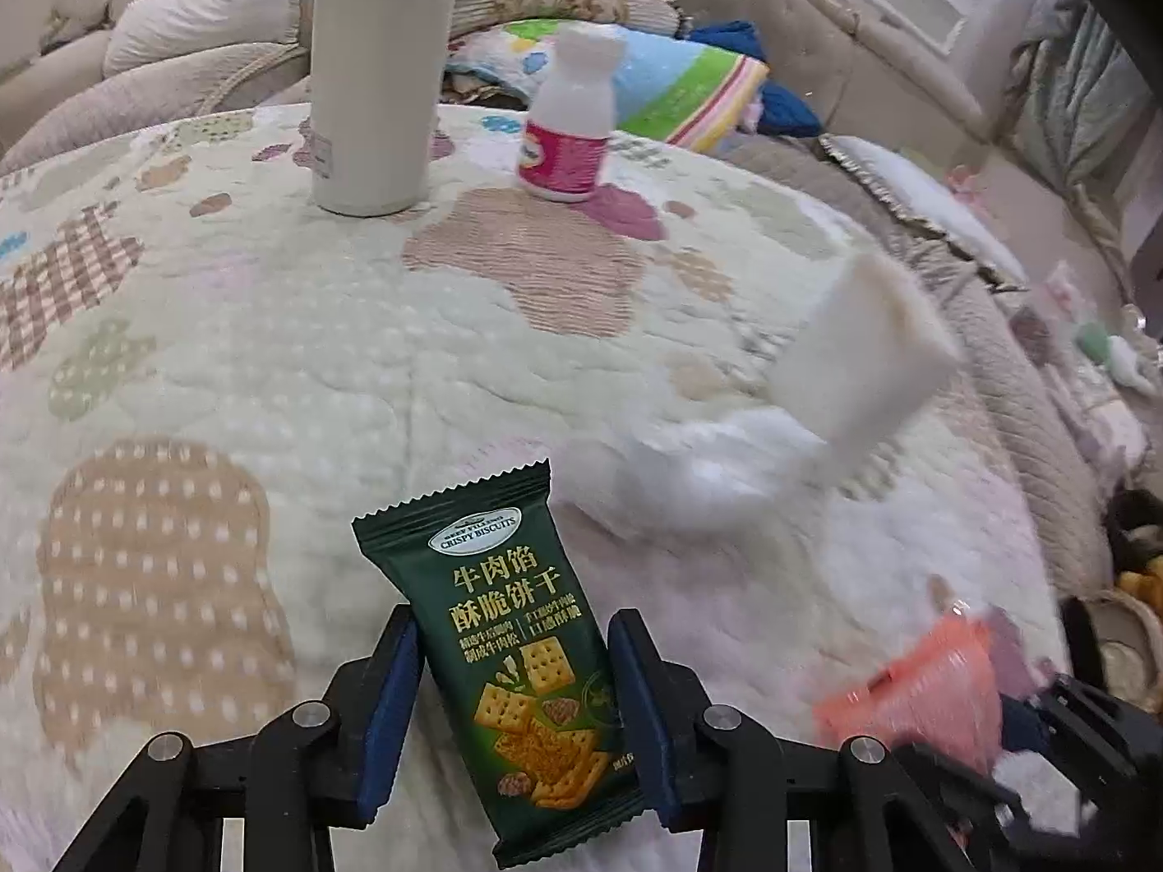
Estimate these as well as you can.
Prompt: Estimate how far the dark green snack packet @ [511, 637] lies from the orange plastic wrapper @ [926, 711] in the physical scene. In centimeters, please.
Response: 13.4

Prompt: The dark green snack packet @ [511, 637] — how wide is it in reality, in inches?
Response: 1.5

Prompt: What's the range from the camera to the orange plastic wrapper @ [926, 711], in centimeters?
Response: 10.9

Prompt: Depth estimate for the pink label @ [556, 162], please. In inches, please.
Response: 9.3

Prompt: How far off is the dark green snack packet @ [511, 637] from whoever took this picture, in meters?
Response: 0.112

